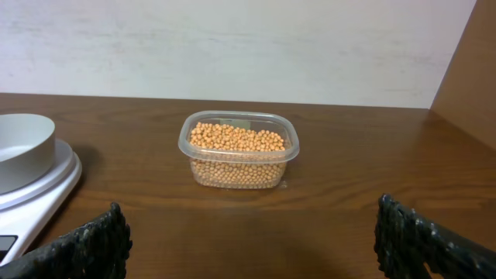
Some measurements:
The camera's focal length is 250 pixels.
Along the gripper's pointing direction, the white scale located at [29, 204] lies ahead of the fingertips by 15 cm.
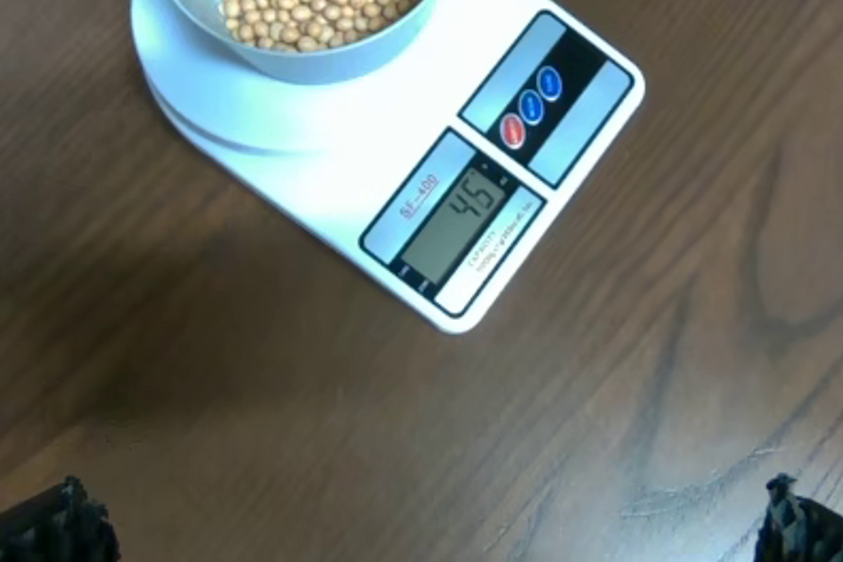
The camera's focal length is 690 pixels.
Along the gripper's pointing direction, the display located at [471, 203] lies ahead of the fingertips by 22 cm.
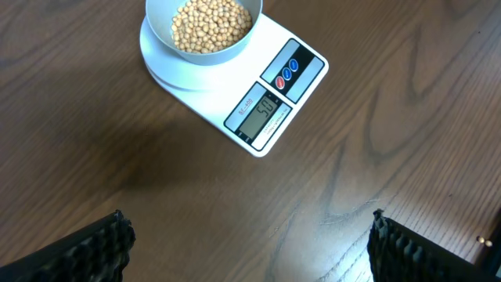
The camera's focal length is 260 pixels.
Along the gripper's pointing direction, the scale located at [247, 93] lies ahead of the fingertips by 23 cm.
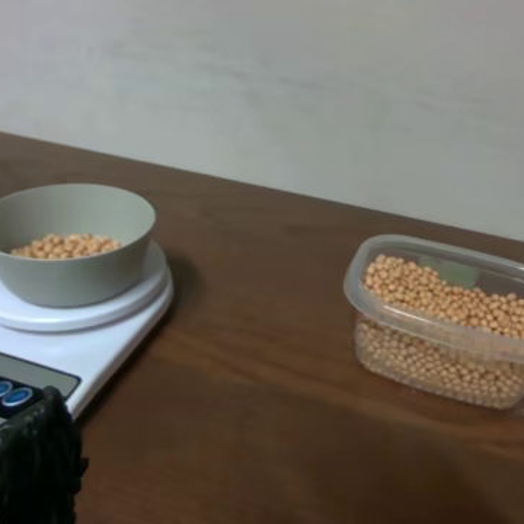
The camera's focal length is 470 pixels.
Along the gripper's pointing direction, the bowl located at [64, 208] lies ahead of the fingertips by 29 cm.
